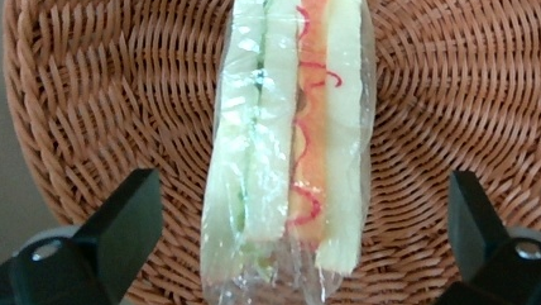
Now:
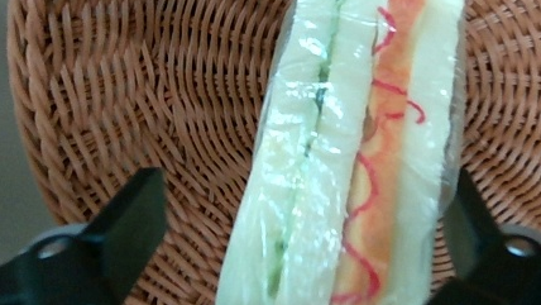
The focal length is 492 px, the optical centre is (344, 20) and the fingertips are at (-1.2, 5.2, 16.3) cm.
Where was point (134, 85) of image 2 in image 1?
[122, 116]
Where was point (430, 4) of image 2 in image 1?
out of view
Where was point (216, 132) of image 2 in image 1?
[199, 143]
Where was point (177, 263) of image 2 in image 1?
[186, 261]
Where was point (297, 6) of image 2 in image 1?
[233, 18]
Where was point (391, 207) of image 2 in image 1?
[321, 150]
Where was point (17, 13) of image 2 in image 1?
[11, 70]
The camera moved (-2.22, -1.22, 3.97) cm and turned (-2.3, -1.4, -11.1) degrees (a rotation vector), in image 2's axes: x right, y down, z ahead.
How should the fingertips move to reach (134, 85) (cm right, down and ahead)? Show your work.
Same point in image 1: (122, 116)
Lens distortion: small
Without the rotation = (122, 116) rotated by (2.3, 1.4, 11.1) degrees = (125, 52)
Parallax in y = 52 − 85 = -33 px
Pixels from centre = 52 − 20 = 32 px
Depth = (focal length × move down − pixels from centre × move ahead) ÷ parallax = (492 × (-1.22) − 32 × 3.97) ÷ (-33) = (-600.24 − 127.04) ÷ (-33) = -727.28 ÷ (-33) = 22.0 cm
Right of the camera = (x − centre x) × depth ÷ focal length = (134 − 344) × 22.0 ÷ 492 = -9.4 cm
Down from the camera = (y − centre y) × depth ÷ focal length = (85 − 20) × 22.0 ÷ 492 = 2.9 cm
Offset = (right, down, depth) − fingertips = (-9.4, 2.9, 22.0) − (-1.2, 5.2, 16.3) = (-8.2, -2.3, 5.7) cm
Between the fingers? no
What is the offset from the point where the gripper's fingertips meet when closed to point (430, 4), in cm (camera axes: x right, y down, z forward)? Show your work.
Same point in image 1: out of view, so can't triangulate
Estimated depth ≈ 14.7 cm
Right of the camera = (x − centre x) × depth ÷ focal length = (430 − 344) × 14.7 ÷ 492 = 2.6 cm
Down from the camera = (y − centre y) × depth ÷ focal length = (4 − 20) × 14.7 ÷ 492 = -0.5 cm
Offset = (right, down, depth) − fingertips = (2.6, -0.5, 14.7) − (-1.2, 5.2, 16.3) = (3.8, -5.7, -1.6) cm
Between the fingers? no
